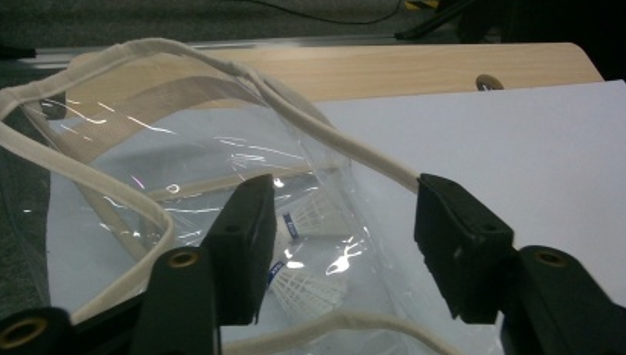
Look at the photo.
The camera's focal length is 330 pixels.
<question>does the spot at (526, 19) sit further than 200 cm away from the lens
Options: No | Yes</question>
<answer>No</answer>
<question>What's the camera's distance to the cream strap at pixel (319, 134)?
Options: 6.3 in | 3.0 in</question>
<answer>6.3 in</answer>
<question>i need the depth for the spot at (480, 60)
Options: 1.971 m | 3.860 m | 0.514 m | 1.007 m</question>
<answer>0.514 m</answer>
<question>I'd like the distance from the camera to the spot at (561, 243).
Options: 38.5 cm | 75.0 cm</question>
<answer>38.5 cm</answer>
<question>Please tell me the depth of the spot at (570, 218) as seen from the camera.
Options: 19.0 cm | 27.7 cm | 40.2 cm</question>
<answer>40.2 cm</answer>
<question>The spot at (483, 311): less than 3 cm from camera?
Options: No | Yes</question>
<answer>No</answer>
